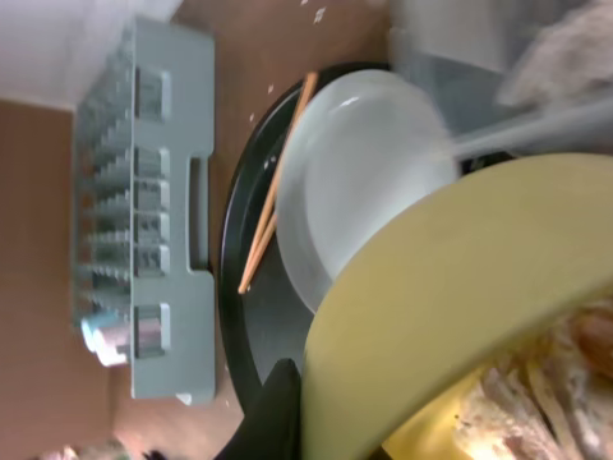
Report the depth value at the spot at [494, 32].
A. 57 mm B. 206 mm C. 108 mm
B
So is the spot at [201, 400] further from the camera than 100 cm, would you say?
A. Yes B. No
B
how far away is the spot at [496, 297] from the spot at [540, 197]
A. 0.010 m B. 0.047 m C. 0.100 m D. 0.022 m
D
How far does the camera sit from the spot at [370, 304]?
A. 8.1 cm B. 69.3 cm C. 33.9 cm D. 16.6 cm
A
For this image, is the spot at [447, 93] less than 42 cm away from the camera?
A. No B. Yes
B
